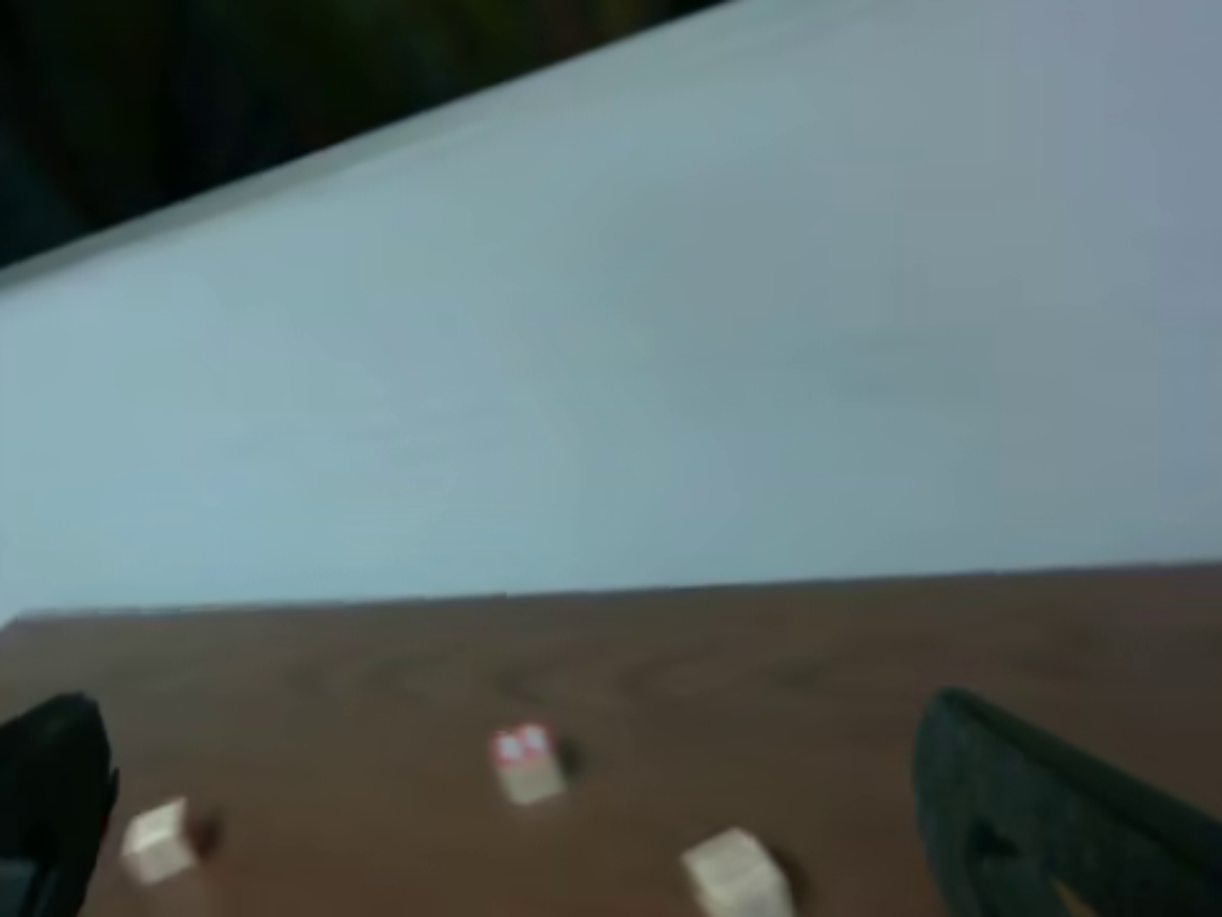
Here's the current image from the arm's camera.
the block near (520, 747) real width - 35 mm.
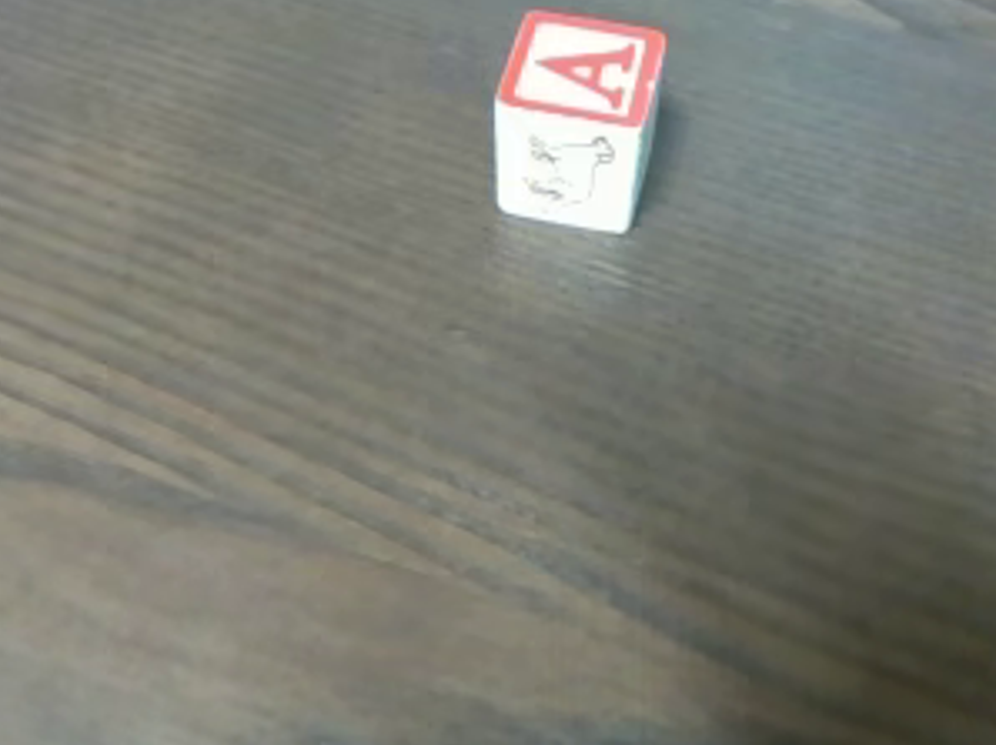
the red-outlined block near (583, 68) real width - 30 mm.
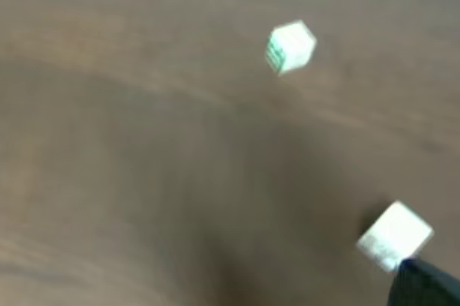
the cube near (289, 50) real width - 46 mm.
